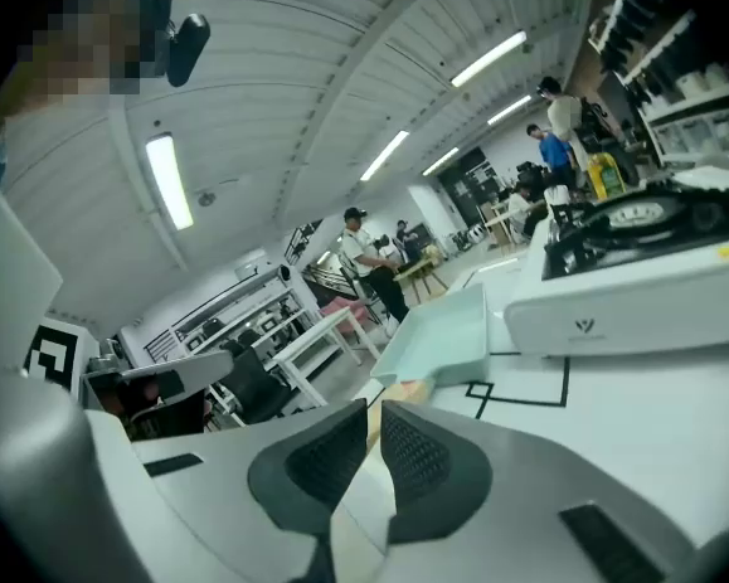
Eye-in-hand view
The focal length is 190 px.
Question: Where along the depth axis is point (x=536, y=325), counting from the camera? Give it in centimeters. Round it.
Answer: The depth is 13 centimeters.

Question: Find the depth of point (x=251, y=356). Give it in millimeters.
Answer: Looks like 1892 millimeters.

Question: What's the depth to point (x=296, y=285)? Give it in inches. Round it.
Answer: 140 inches or so.

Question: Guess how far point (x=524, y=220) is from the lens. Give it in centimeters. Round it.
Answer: 225 centimeters from the camera.

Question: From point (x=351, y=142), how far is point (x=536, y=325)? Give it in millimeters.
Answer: 3767 millimeters

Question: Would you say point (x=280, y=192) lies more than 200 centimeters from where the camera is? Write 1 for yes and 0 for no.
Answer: 1

